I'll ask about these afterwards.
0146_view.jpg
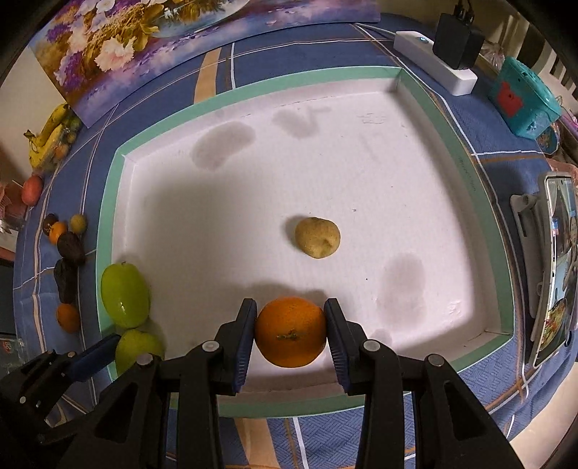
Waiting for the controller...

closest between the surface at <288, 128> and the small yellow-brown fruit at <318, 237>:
The small yellow-brown fruit at <318, 237>.
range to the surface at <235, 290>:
13.9 centimeters.
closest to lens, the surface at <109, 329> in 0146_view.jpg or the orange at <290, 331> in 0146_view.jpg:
The orange at <290, 331> in 0146_view.jpg.
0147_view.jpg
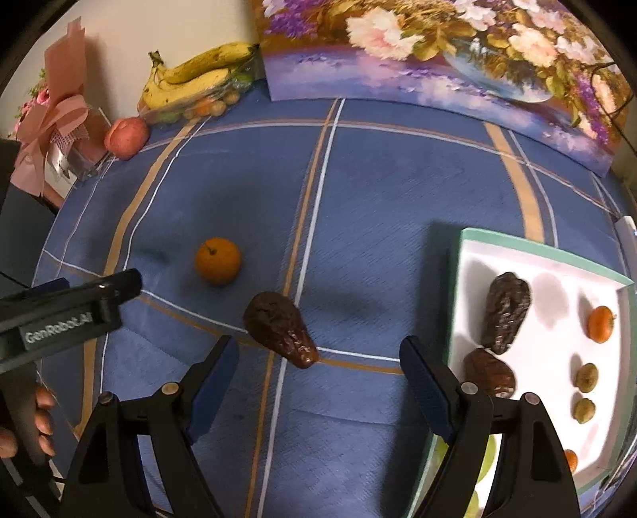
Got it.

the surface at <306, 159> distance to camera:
21.5 centimeters.
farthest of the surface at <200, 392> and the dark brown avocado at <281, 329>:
The dark brown avocado at <281, 329>.
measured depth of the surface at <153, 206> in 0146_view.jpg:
16.7 centimeters.
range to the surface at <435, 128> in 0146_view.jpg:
12.7 centimeters.
